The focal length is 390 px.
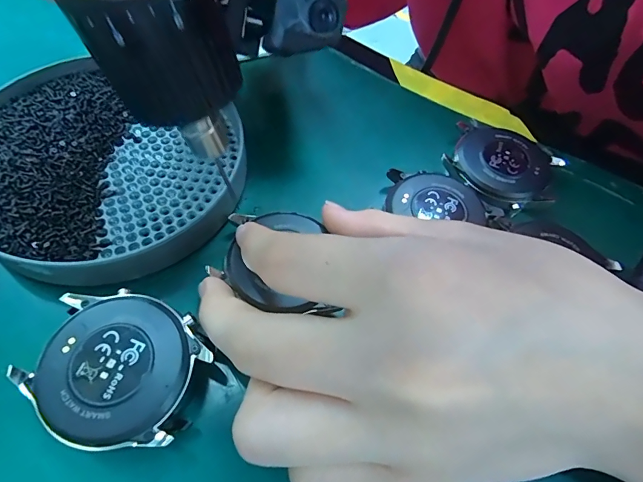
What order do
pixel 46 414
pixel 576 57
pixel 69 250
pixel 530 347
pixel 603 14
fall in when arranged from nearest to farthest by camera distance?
1. pixel 530 347
2. pixel 46 414
3. pixel 69 250
4. pixel 603 14
5. pixel 576 57

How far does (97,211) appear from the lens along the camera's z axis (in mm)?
159

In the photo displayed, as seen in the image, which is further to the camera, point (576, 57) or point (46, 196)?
point (576, 57)

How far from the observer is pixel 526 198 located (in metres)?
0.18

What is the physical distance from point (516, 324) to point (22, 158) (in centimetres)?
18.4

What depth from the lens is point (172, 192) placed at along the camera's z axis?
168mm

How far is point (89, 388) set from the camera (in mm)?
115

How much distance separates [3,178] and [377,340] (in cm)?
15.4

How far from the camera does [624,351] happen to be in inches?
3.92

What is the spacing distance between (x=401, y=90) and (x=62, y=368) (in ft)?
0.67

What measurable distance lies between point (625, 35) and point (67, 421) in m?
0.28

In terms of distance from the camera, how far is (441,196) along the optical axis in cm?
17.3

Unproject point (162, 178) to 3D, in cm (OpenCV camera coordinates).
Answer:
(-6.9, -2.7, 17.1)

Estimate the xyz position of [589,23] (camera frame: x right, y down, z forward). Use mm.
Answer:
(139, -113, 204)

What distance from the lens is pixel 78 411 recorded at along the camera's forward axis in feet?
0.37

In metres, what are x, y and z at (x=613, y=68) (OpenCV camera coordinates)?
(0.159, -0.094, 0.214)

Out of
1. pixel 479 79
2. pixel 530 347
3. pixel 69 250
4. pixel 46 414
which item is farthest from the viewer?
pixel 479 79

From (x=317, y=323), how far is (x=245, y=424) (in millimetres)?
32

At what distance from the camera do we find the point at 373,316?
9.1 centimetres

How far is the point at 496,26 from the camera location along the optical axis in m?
0.27

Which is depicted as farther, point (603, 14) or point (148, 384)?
point (603, 14)

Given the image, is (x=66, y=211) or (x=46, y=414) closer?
(x=46, y=414)

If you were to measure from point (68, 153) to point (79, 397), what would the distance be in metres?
0.10
